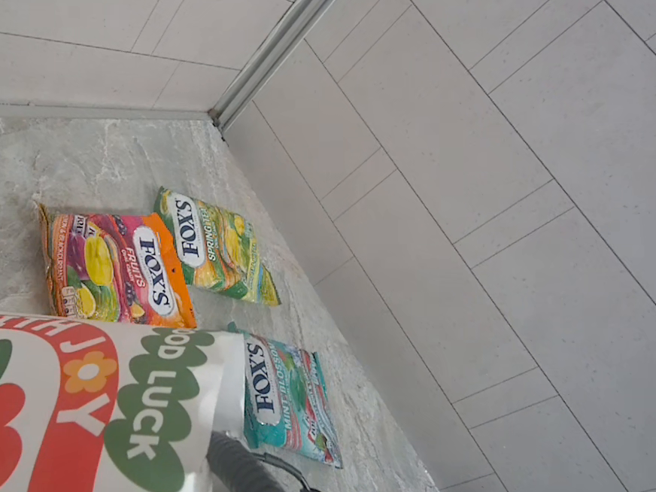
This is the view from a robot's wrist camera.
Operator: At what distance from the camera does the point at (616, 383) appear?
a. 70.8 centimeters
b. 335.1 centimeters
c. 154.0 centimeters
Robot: a
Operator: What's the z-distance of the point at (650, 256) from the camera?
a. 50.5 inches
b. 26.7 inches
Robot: b
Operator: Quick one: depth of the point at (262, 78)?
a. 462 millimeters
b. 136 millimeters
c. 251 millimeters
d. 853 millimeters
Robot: d
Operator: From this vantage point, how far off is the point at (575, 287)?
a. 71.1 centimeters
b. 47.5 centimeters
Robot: a
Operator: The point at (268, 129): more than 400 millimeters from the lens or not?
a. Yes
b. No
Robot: a
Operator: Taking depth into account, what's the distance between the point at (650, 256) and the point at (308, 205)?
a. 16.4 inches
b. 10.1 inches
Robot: a
